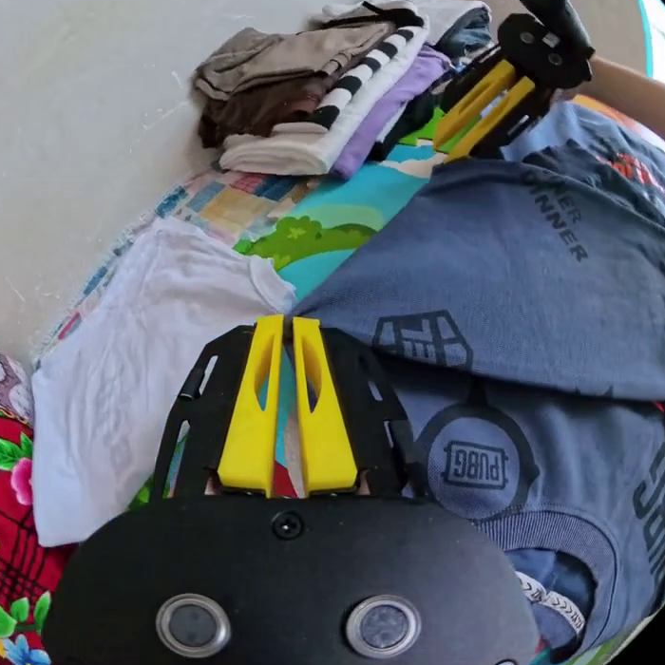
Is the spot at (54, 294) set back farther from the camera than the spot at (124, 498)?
yes
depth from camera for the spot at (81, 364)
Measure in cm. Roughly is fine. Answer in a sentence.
By my estimate, the spot at (81, 364) is 28 centimeters from the camera.
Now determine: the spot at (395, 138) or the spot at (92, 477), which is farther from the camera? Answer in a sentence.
Checking the spot at (395, 138) against the spot at (92, 477), the farther from the camera turns out to be the spot at (395, 138).
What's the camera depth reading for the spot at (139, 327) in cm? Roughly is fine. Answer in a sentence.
In this image, the depth of the spot at (139, 327) is roughly 27 centimeters.
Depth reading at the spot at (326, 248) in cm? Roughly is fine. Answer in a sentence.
By my estimate, the spot at (326, 248) is 27 centimeters from the camera.
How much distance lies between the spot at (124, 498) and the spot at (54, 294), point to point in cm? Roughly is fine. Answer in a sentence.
In the real scene, the spot at (124, 498) and the spot at (54, 294) are separated by 44 centimeters, point to point.
